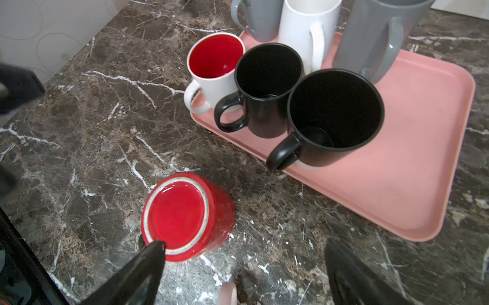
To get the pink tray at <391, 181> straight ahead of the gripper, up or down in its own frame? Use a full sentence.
For pointing at the pink tray at <391, 181>, the required vertical shift in the gripper's own frame is down.
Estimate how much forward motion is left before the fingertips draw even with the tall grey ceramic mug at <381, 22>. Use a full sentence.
Measured along the approach axis, the fingertips are short of the tall grey ceramic mug at <381, 22> by 7.0 inches.
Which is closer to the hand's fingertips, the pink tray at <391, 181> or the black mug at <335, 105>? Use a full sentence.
The jaws are nearer to one of the pink tray and the black mug at <335, 105>, namely the black mug.
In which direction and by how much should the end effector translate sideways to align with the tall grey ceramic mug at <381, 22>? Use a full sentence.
Compared with the fingertips, the tall grey ceramic mug at <381, 22> sits off to the side by 6.4 inches right.
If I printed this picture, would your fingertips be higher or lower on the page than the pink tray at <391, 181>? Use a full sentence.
In the picture, the fingertips appear lower than the pink tray at <391, 181>.
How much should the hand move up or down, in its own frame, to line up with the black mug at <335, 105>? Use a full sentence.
The up/down offset of the black mug at <335, 105> from the tool axis, in the tool frame, is 1.6 inches up.
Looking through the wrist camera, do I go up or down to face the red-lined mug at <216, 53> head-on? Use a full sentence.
To point right at the red-lined mug at <216, 53>, the image-frame shift for the gripper is up.
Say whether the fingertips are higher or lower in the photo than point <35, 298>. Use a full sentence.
The fingertips are higher in the photo.
